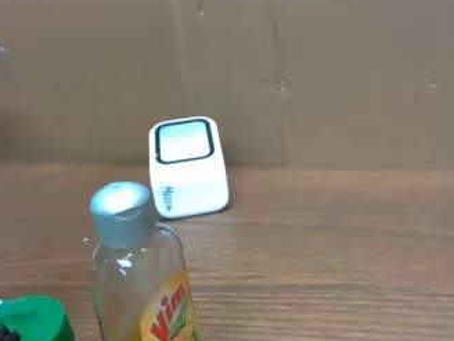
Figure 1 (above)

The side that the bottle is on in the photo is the left.
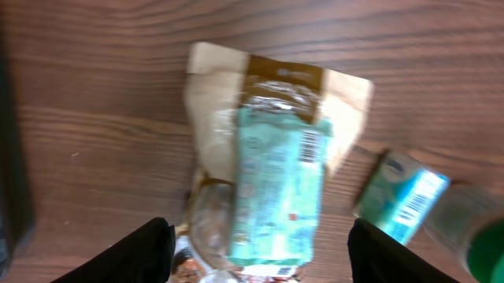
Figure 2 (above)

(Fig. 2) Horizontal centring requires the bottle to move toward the left.
